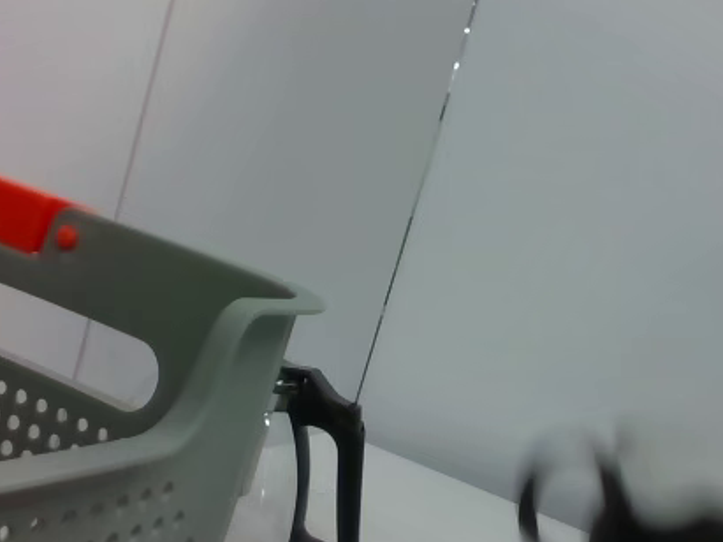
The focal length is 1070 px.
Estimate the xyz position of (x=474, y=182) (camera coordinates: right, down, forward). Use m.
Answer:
(0.098, -0.077, 0.934)

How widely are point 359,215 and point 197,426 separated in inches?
24.12

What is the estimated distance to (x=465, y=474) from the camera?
0.94m

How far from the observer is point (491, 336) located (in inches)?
36.61

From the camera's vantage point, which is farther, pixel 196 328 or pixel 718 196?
pixel 718 196

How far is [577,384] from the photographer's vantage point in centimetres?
90.5

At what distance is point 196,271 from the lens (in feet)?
1.22

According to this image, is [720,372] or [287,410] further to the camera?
[720,372]

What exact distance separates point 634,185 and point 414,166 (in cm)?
18.7

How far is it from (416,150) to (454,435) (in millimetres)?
253

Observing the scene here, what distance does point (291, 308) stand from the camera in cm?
30.0

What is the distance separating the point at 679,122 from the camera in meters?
0.88

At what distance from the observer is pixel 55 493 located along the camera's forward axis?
234 millimetres

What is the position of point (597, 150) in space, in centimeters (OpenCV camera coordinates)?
(19.7, -10.1, 89.9)

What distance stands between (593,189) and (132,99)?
43.4 cm

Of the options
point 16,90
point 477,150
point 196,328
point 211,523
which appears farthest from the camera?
point 477,150

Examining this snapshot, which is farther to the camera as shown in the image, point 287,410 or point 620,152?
point 620,152

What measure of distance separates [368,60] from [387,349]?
0.27 m

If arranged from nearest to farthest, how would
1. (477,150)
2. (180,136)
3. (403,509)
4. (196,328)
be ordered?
(196,328) → (180,136) → (403,509) → (477,150)

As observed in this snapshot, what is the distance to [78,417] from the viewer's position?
391 mm

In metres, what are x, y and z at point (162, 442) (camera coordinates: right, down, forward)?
(-0.049, 0.042, 0.264)

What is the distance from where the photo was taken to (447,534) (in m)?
0.76

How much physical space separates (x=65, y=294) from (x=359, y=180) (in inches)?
18.97
